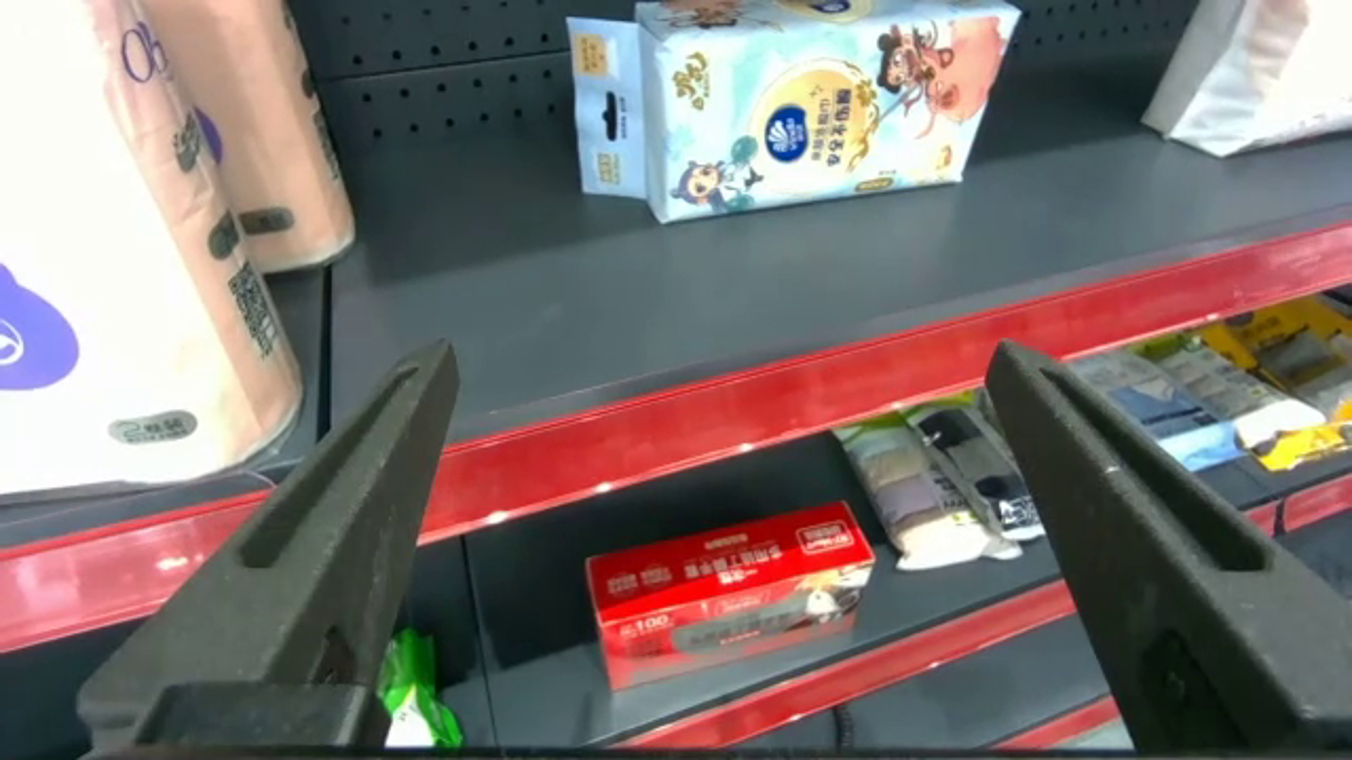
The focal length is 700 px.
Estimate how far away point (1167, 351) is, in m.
0.894
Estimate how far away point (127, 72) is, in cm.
20.8
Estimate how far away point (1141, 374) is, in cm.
85.0
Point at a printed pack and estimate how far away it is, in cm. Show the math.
Position in the image: (795, 108)
Endpoints: (577, 110), (983, 110)
Span in the image = 983 - 577 = 406 px
True span ≈ 24.3 cm
Depth = focal length × true span / span in the image = 700 × 24.3 / 406 = 41.9 cm
